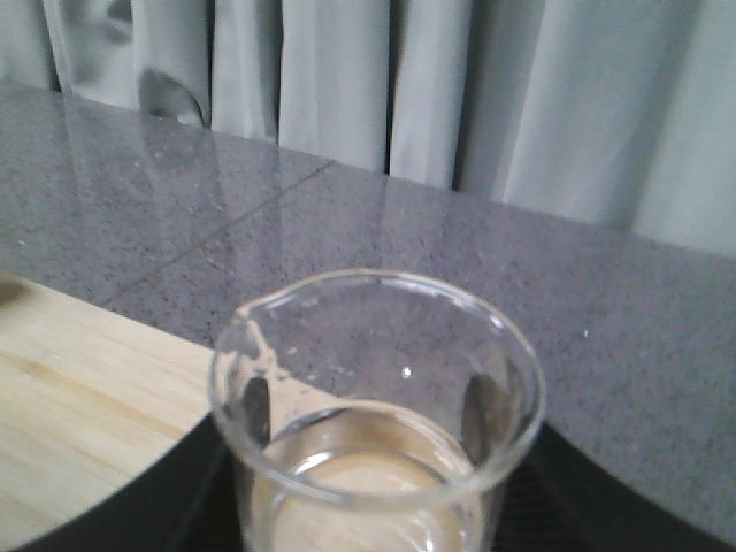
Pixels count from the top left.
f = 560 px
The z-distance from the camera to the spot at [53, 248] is 36.9 centimetres.
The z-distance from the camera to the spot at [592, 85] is 44.5 centimetres.
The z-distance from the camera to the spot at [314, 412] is 11.5 centimetres.
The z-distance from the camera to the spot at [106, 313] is 28.2 centimetres.
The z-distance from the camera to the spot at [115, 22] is 62.3 centimetres.
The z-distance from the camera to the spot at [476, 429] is 10.7 centimetres.
